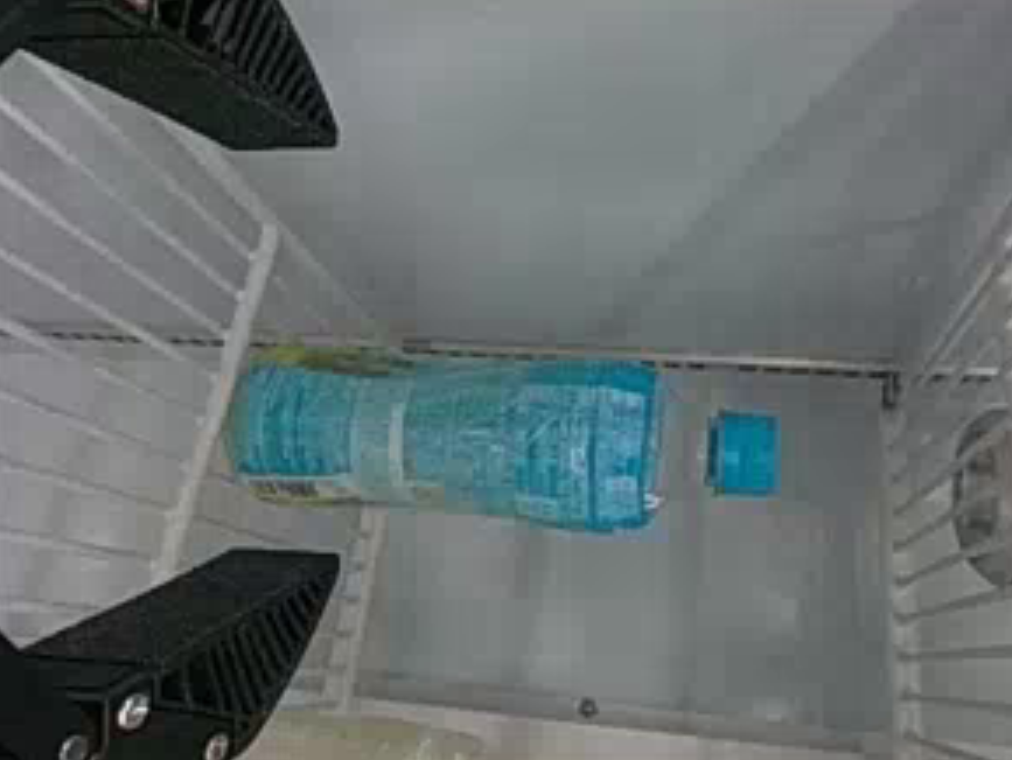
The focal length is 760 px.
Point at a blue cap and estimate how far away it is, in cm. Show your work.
Pixel: (744, 432)
Opposite edges: (742, 415), (742, 495)
Span in pixels = 495 - 415 = 80 px
True span ≈ 2.9 cm
Distance = focal length × true span / span in pixels = 760 × 2.9 / 80 = 27.6 cm
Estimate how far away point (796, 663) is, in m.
0.40
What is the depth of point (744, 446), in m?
0.27
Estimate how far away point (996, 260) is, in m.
0.27
